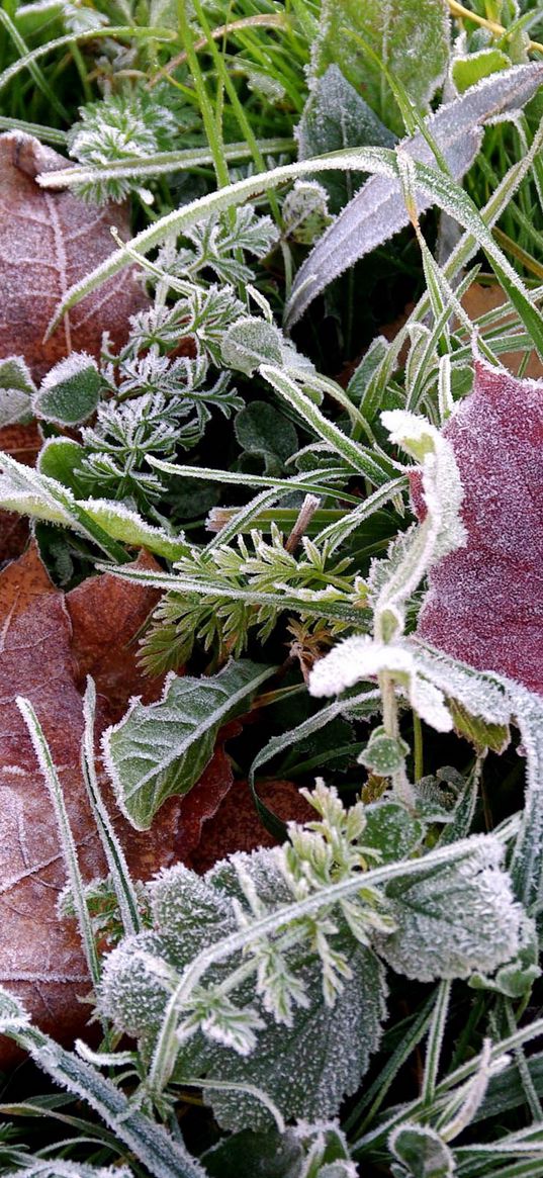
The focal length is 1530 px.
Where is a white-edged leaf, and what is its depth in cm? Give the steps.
Location: (308, 1052)
Edges: (227, 1127), (384, 982)
Size in pixels = √((384 - 227)² + (1127 - 982)²) = 214 px
True size ≈ 3.3 cm
Depth = focal length · true size / size in pixels = 1530 · 3.3 / 214 = 23.6 cm
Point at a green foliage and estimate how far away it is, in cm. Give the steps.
Location: (174, 737)
Edges: (116, 799), (247, 662)
Size in pixels = √((247 - 116)² + (799 - 662)²) = 190 px
True size ≈ 3.4 cm
Depth = focal length · true size / size in pixels = 1530 · 3.4 / 190 = 27.4 cm
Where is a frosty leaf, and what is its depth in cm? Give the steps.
Location: (279, 1047)
Edges: (152, 893), (355, 1089)
Size in pixels = √((355 - 152)² + (1089 - 893)²) = 282 px
True size ≈ 4.3 cm
Depth = focal length · true size / size in pixels = 1530 · 4.3 / 282 = 23.3 cm
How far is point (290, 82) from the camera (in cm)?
34.7
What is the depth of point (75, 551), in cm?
30.8
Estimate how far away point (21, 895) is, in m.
0.27
